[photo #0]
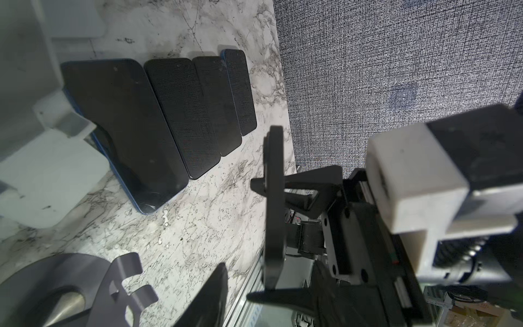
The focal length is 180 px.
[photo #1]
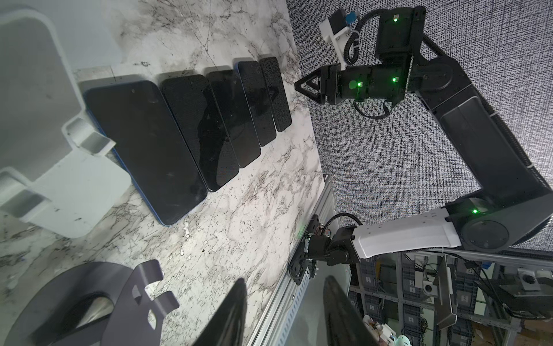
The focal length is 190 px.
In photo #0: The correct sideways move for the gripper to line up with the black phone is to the left.
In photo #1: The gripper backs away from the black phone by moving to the right.
